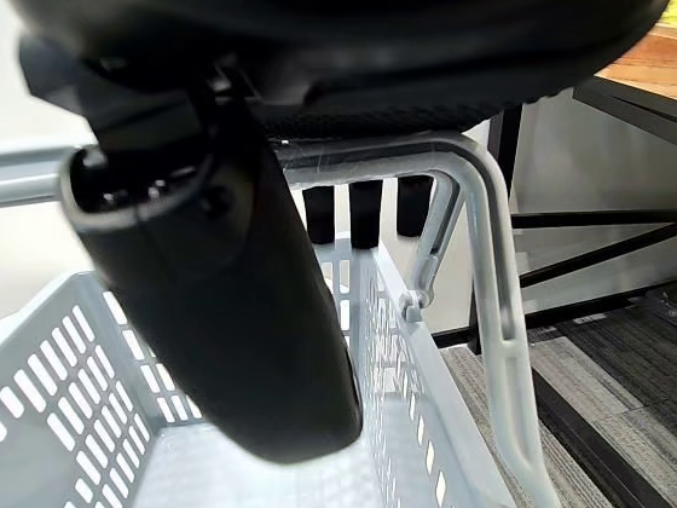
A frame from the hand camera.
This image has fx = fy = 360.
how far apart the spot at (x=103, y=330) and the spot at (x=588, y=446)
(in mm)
A string stretched from the spot at (x=103, y=330) to the spot at (x=588, y=446) would measure 794 mm.
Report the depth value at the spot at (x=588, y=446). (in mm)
The spot at (x=588, y=446) is at a depth of 661 mm.
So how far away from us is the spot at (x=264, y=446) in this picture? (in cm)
The range from the camera to the spot at (x=264, y=446) is 7.7 cm.
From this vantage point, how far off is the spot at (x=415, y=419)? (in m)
The estimated depth of the spot at (x=415, y=419) from the camera is 0.202 m.
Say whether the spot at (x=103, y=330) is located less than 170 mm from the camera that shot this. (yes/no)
no
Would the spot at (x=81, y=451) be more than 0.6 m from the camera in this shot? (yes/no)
no
